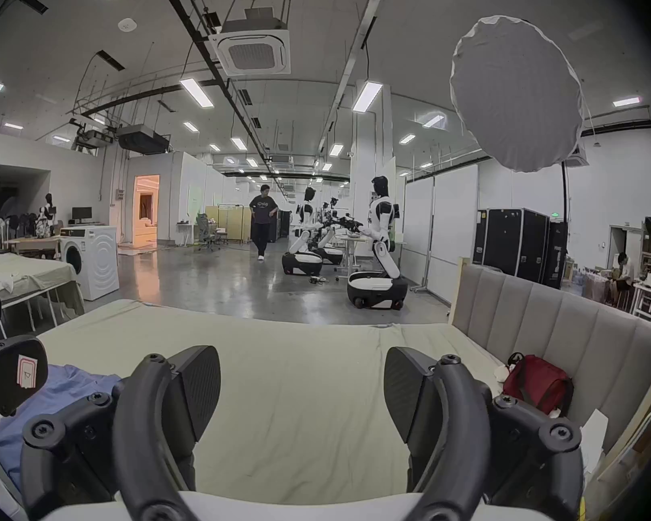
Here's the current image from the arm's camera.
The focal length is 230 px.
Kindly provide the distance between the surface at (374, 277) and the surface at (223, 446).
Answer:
Approx. 8.3 feet.
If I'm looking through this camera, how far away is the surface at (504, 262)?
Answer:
Approx. 10.7 feet.
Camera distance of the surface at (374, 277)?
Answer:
Approx. 9.1 feet.
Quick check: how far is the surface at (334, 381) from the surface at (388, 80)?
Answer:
Approx. 22.7 feet.
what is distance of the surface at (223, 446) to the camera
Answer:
Approx. 1.2 feet.
